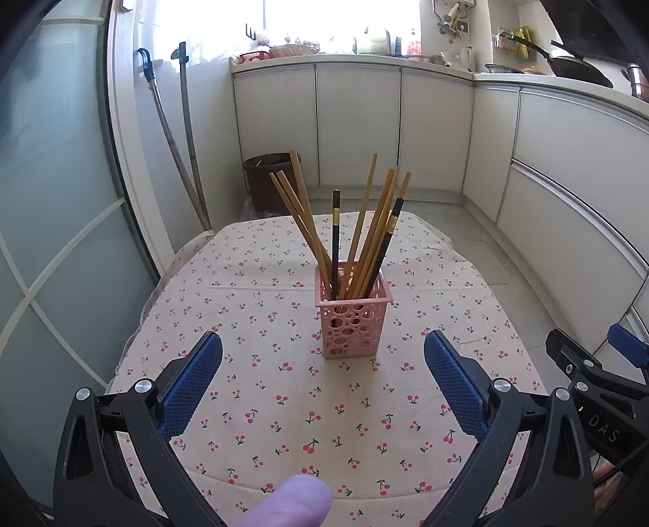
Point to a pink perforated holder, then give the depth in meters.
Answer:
(352, 316), 0.253 meters

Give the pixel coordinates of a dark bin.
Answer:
[268, 178]

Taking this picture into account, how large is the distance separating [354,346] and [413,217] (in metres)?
0.409

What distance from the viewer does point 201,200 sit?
677mm

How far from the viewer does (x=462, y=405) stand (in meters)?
0.067

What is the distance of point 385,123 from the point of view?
1.039 m

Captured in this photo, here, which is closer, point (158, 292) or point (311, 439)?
point (311, 439)

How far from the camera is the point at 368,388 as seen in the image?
262 mm

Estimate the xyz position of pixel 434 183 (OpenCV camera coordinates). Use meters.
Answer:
(0.598, -0.444, 1.220)

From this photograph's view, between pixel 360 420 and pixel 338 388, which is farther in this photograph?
pixel 338 388

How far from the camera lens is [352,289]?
0.951 feet

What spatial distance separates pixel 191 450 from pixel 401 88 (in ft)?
4.486

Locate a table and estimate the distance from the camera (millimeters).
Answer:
(252, 292), 401 millimeters

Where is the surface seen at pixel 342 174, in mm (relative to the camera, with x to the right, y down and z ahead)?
(91, -461, 1222)

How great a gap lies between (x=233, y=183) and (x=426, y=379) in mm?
1116

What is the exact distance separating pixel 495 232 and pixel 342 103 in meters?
0.930

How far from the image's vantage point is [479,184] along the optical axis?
1.026 meters

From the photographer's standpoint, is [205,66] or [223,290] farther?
[205,66]

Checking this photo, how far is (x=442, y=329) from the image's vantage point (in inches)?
12.74

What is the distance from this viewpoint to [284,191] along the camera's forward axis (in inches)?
10.63
